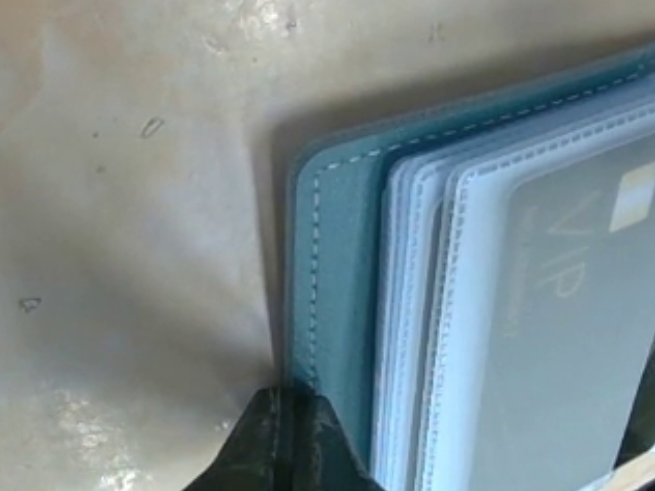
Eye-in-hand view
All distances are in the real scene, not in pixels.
> Quick check: how far is the spot at [222, 402] from the spot at [328, 295]? Roughly is fine. Tell me briefly.
I get 0.03 meters.
> In the actual world, the spot at [388, 88] is how far from the spot at [285, 268]? Roughly is fine. Tell me briefly.
About 0.03 meters, straight-line.
> So how far away from us is the spot at [285, 268] in this picture? Roughly is fine. Tell me briefly.
Approximately 0.13 meters.
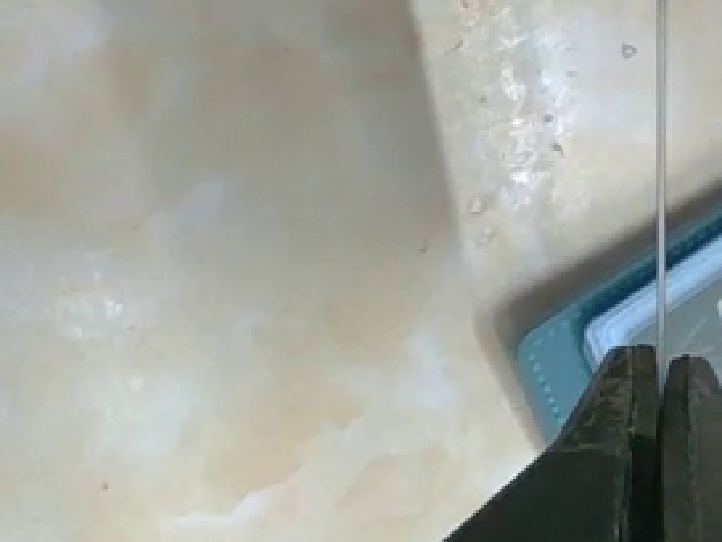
> Quick check: how far is the spot at [59, 40] from the spot at [392, 159]? Roughly is fine. Tell me briefly.
I get 0.06 meters.
> In the actual world, the spot at [120, 345] is how far from the spot at [334, 115]? Roughly is fine. Tell me briefly.
About 0.05 meters, straight-line.
> So how far away from us is the spot at [83, 350] in this picture? Roughly is fine. Tell me briefly.
Approximately 0.20 meters.
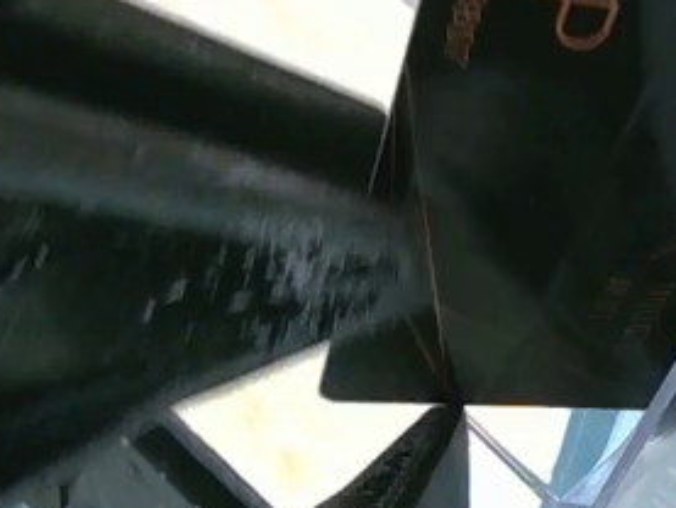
> Quick check: how far is the spot at [330, 152] from the spot at [579, 133]? Roughly is fine. Tell me briefly.
I get 0.03 meters.
> In the actual world, the spot at [335, 499] is how far from the spot at [245, 333]? Roughly is fine. Tell me briefly.
About 0.02 meters, straight-line.
> So how far away from us is the spot at [579, 133] in this picture? Roughly is fine. Tell me briefly.
Approximately 0.12 meters.
